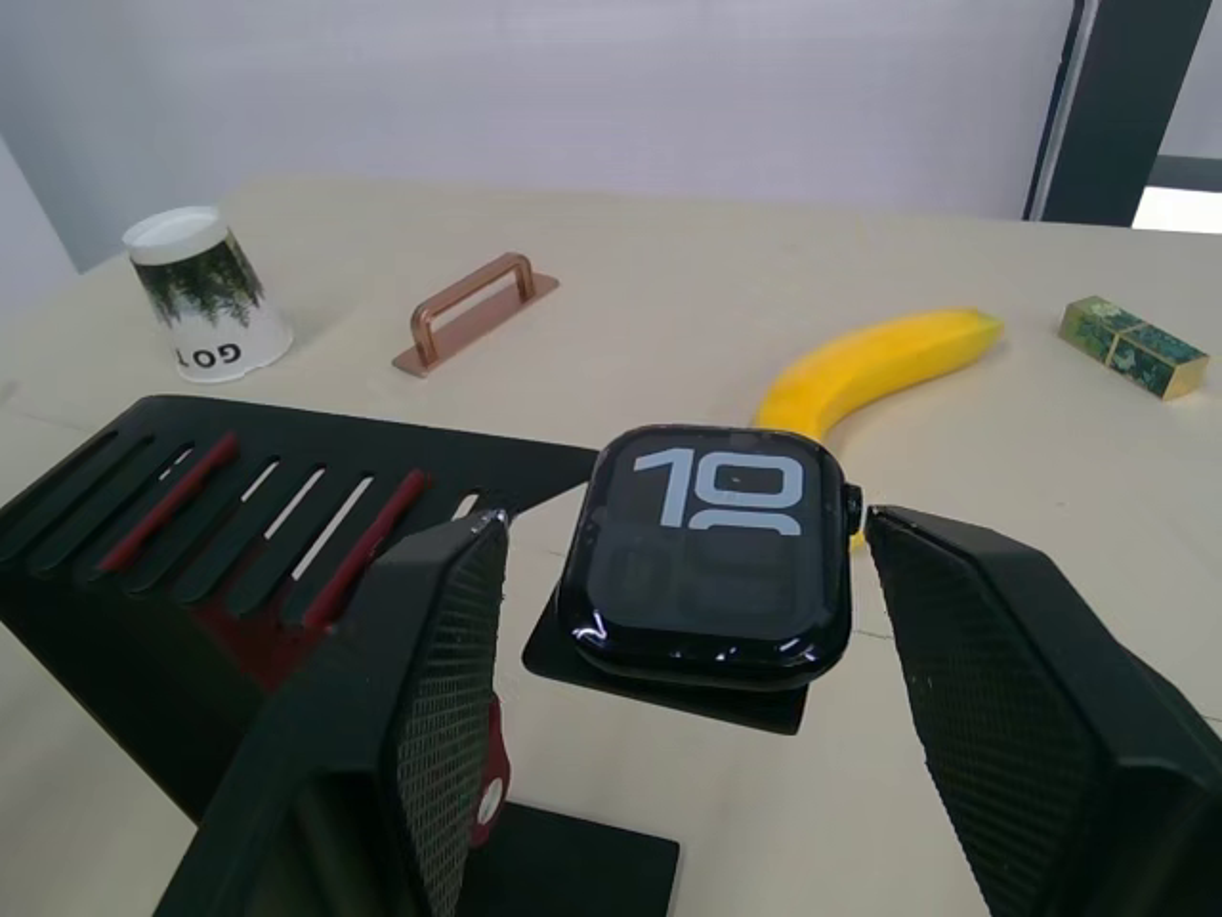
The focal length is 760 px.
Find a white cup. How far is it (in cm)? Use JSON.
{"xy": [214, 310], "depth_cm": 46.6}
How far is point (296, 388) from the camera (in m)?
0.473
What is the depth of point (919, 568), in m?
0.093
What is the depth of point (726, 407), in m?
0.411
